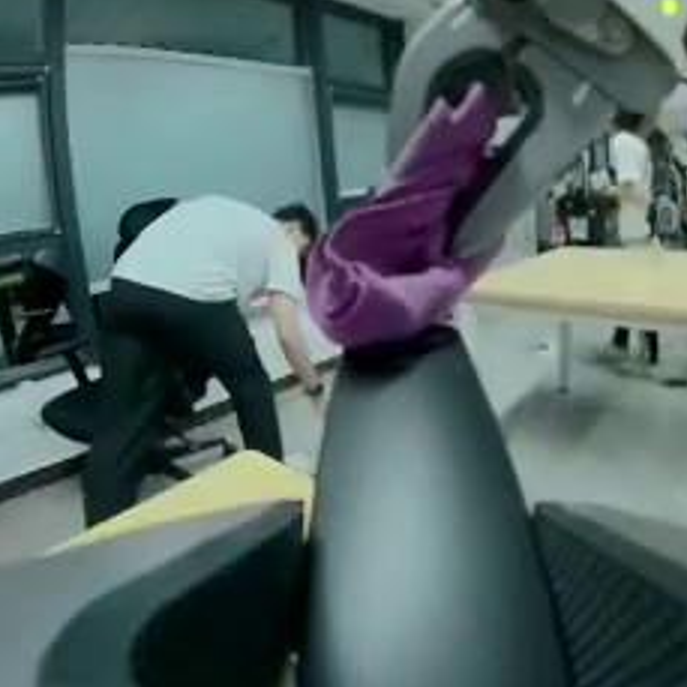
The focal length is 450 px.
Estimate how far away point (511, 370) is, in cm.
274.9
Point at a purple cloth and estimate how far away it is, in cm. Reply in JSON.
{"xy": [382, 277], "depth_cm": 17.9}
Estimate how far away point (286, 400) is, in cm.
259.1
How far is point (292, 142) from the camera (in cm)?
288.3
